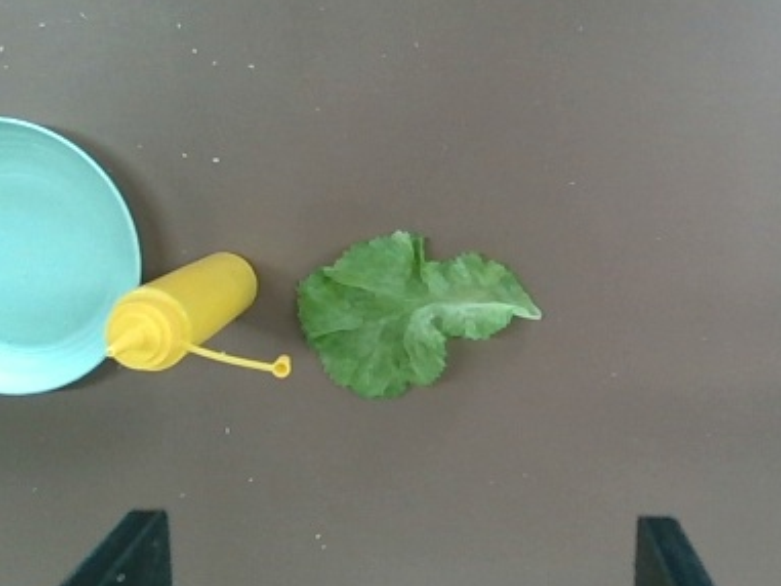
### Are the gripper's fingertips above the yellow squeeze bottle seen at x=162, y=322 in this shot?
No.

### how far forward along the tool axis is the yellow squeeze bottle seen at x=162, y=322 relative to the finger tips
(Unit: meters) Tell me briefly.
0.266 meters from the fingertips.

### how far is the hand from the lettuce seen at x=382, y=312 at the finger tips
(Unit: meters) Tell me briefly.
0.403 meters.

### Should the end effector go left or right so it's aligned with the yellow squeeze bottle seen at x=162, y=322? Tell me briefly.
left

